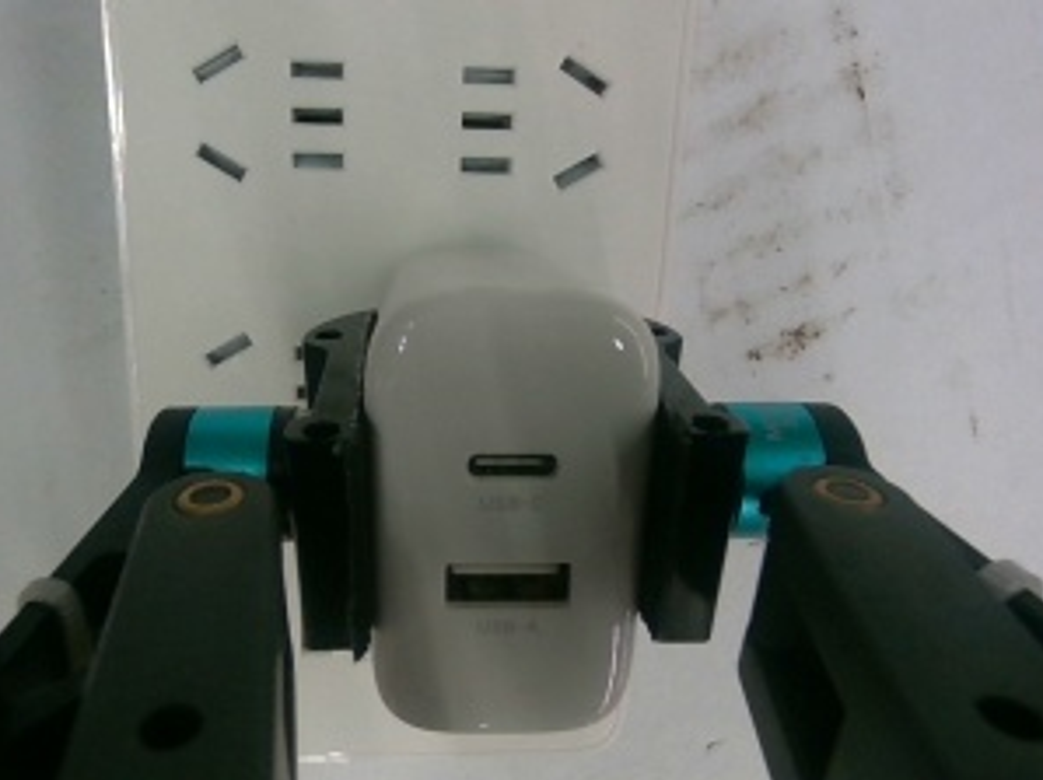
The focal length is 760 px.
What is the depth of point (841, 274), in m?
0.15
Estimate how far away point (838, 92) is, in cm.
14.3
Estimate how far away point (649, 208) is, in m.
0.12
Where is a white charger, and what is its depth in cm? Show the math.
Location: (512, 362)
Edges: (376, 489), (645, 489)
Apparent size = 645 - 376 = 269 px
True size ~ 3.1 cm
Distance = focal length * true size / apparent size = 760 * 3.1 / 269 = 8.8 cm
